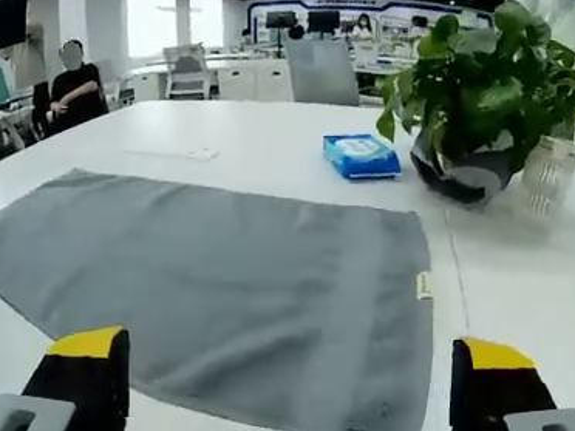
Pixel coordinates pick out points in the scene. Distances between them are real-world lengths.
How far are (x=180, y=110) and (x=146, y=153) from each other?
1.608 feet

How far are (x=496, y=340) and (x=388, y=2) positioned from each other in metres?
6.27

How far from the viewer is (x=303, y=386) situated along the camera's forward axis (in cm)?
22.6

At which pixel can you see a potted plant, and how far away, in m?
(481, 107), 0.334 m

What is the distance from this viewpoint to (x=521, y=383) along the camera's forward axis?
0.217 ft

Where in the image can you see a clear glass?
(546, 195)

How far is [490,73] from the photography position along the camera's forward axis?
0.34 meters

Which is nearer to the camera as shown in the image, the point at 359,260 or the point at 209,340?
the point at 209,340

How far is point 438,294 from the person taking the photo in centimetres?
30.6

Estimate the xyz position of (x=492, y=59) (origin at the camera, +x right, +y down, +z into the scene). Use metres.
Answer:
(0.273, -0.199, 0.333)

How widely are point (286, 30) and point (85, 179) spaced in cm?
559.8

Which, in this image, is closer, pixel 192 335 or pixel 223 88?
pixel 192 335

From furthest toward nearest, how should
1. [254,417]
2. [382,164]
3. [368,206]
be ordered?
[382,164] > [368,206] > [254,417]

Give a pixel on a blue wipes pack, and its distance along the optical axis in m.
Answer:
(362,155), 0.561 m

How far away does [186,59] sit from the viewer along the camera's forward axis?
2.72m

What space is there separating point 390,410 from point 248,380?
110 mm

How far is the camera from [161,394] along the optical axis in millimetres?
213

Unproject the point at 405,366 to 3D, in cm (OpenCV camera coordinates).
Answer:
(9.6, 12.6, 23.5)

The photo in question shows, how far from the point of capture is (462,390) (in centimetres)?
7.4

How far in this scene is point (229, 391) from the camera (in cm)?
22.1
